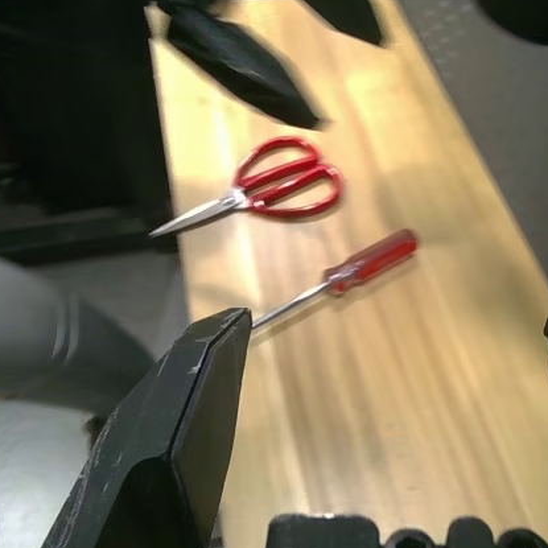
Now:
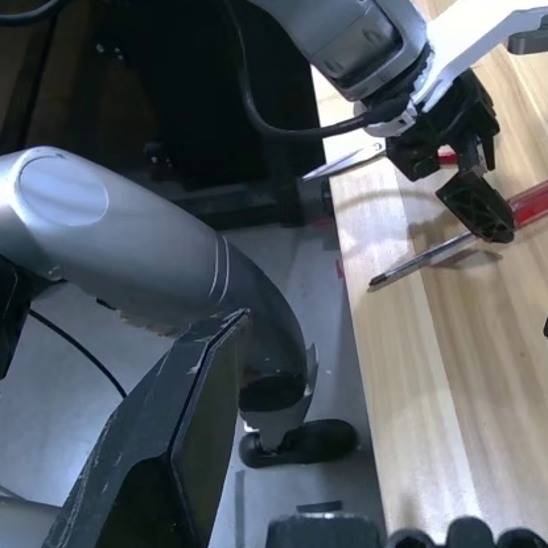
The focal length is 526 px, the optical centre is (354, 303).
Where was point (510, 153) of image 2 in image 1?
[356, 208]
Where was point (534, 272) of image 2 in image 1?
[377, 326]
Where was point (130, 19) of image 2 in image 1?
out of view
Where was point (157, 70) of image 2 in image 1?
[5, 89]
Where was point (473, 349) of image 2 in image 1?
[318, 406]
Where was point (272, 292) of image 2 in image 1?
[129, 342]
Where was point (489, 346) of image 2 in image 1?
[333, 402]
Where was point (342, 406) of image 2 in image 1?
hidden
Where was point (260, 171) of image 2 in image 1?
[131, 194]
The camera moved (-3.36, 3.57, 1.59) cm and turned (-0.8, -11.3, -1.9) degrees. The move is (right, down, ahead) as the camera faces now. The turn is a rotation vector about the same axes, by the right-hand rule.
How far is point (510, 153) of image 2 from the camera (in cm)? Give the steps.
Same point in image 1: (356, 208)
Lens distortion: small
Without the rotation = (356, 208) rotated by (0.8, 11.3, 1.9) degrees = (465, 200)
Shift in y = 200 − 153 = 47 px
Pixels from centre = 200 − 303 = -103 px
Depth = (focal length × move down − pixels from centre × move ahead) / shift = (526 × 3.57 − (-103) × 1.59) / 47 = (1877.82 − (-163.77)) / 47 = 2041.59 / 47 = 43.4 cm
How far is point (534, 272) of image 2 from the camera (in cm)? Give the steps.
Same point in image 1: (377, 326)
Lens distortion: small
Without the rotation = (377, 326) rotated by (0.8, 11.3, 1.9) degrees = (482, 322)
Shift in x = 482 − 534 = -52 px
Pixels from centre = 482 − 354 = 128 px
Depth = (focal length × move right − pixels from centre × move ahead) / shift = (526 × (-3.36) − 128 × 1.59) / (-52) = (-1767.36 − 203.52) / (-52) = -1970.88 / (-52) = 37.9 cm
